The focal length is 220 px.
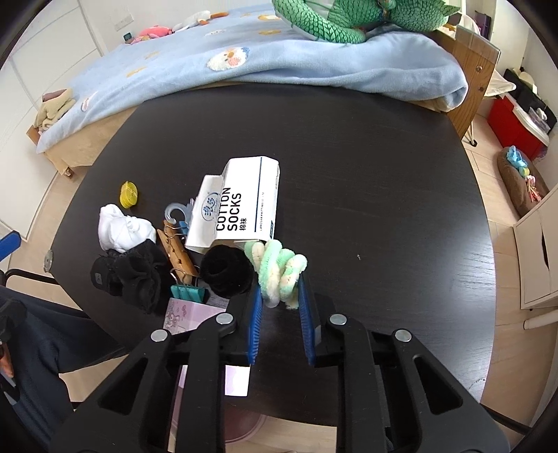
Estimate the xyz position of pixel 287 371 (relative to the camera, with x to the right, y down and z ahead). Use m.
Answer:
(0.006, 0.100, 0.122)

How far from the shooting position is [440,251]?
146 mm

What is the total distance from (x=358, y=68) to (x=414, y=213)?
24.0cm

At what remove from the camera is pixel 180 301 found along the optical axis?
13.8 centimetres

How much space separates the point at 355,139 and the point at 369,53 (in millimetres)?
193

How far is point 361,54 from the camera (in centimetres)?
23.9

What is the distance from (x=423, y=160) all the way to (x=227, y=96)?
0.952 ft

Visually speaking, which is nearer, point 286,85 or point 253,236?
point 253,236

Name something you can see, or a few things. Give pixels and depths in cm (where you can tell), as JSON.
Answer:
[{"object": "yellow roll", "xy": [128, 194], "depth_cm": 19.5}, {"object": "green fluffy hair tie", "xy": [279, 268]}, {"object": "white sock", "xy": [120, 227], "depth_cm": 14.9}, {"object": "plastic hook", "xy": [189, 209]}, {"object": "teal binder clip", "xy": [188, 293], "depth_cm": 14.3}, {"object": "black hair tie", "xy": [227, 270]}]

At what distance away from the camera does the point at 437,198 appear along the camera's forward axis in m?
0.17

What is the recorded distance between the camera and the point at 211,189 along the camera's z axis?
16.2 centimetres

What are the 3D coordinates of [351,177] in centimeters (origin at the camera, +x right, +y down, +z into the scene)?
(6.7, -4.5, 18.8)

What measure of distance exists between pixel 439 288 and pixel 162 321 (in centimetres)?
22.8

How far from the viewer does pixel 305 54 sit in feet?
0.83

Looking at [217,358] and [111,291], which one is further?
[111,291]

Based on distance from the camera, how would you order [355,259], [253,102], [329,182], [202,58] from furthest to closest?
[202,58]
[253,102]
[329,182]
[355,259]

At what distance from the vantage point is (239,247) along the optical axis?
0.460ft

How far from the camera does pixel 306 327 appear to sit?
0.08 m
